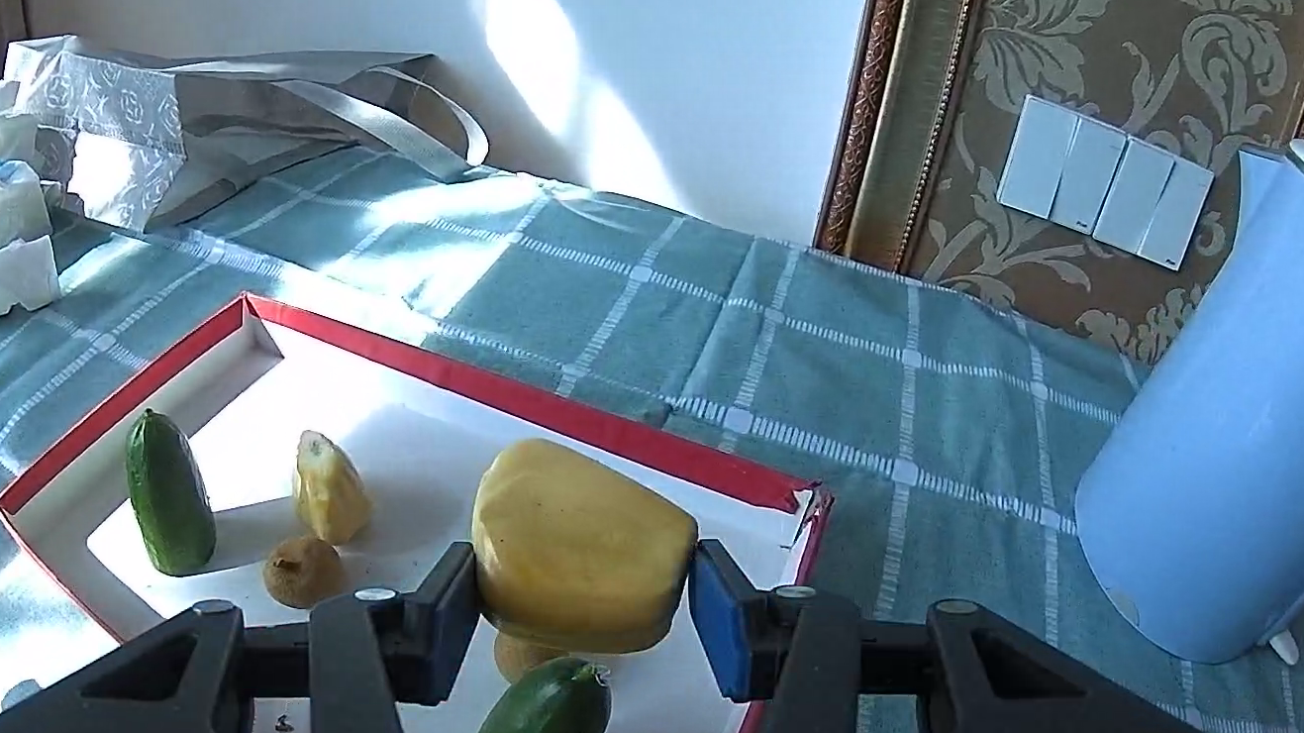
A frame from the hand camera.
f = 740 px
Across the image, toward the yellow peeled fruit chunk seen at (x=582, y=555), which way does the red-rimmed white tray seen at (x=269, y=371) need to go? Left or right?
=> Right.
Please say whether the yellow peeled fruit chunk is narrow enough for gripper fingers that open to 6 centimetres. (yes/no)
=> Yes.
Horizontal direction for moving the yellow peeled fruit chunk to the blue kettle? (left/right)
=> Right.
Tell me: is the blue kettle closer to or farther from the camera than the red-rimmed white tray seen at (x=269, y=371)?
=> Closer.
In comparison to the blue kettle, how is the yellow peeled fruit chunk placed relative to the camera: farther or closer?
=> Closer.
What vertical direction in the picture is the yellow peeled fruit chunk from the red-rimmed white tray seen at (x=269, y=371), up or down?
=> Down.
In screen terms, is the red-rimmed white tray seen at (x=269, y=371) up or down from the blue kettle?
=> Up.
